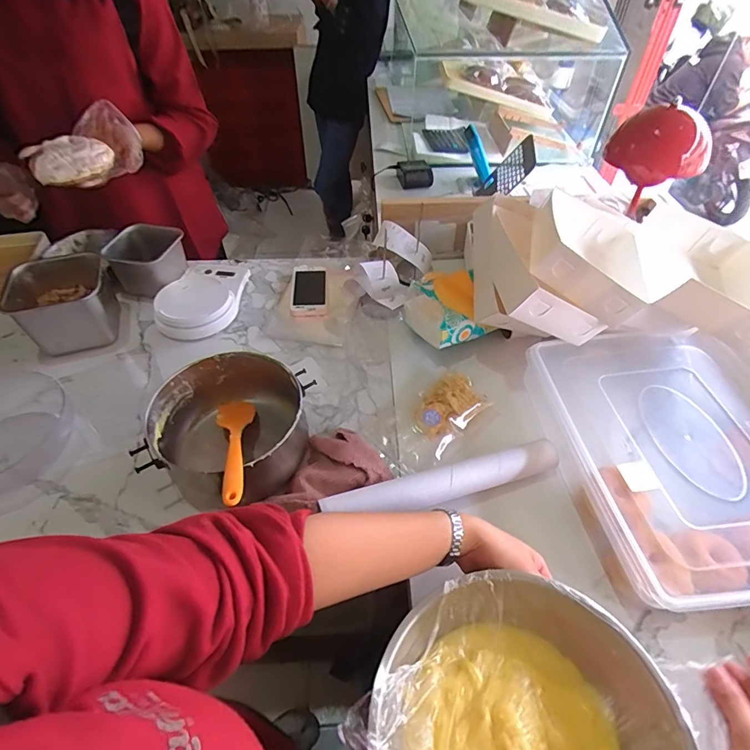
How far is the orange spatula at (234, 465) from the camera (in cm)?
53.6
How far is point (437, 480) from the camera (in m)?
0.526
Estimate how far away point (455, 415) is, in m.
0.627
